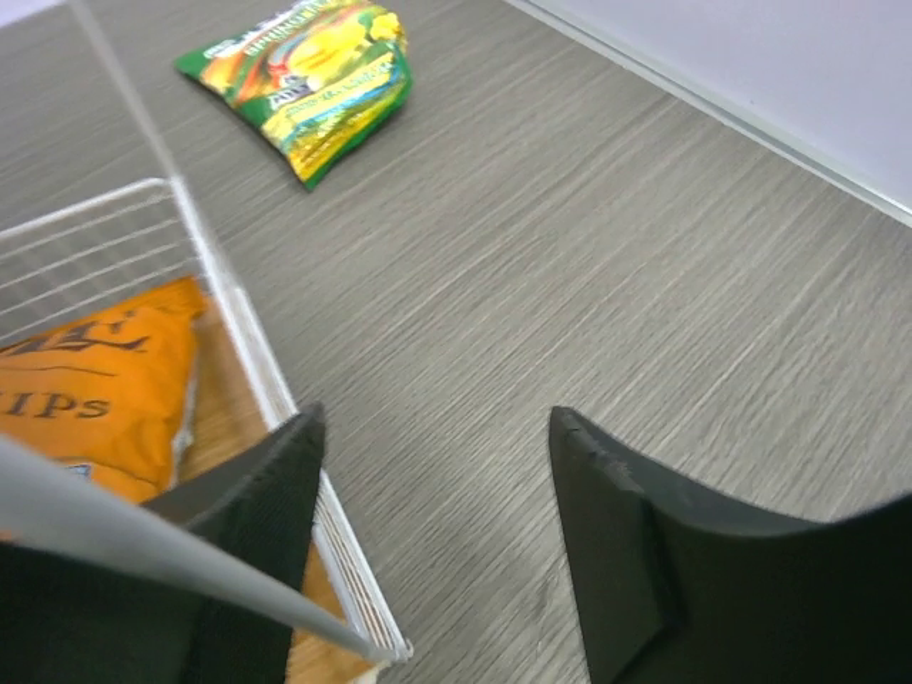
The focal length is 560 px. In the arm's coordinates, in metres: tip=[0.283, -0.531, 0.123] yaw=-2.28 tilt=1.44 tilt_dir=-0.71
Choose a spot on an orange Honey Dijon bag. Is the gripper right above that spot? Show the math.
Orange Honey Dijon bag: pixel (124, 426)
Going straight down, the gripper lands at: (450, 519)
Offset right in the picture ≈ -0.116 m
Offset up in the picture ≈ 0.018 m
Picture right, in the arm's axes = (cos(yaw), sin(yaw)) = (cos(-2.28), sin(-2.28)) = (-0.651, -0.759)
Picture up, in the arm's axes = (-sin(yaw), cos(yaw)) = (0.759, -0.651)
Move = offset right × picture right + offset up × picture up = -0.116 × (-0.651, -0.759) + 0.018 × (0.759, -0.651) = (0.089, 0.076) m
Goal = tip + move = (0.283, -0.531) + (0.089, 0.076) = (0.372, -0.455) m
Length of the move = √(0.089² + 0.076²) = 0.117 m
Lined up (within 0.02 m)? 0.117 ≥ 0.02, so no
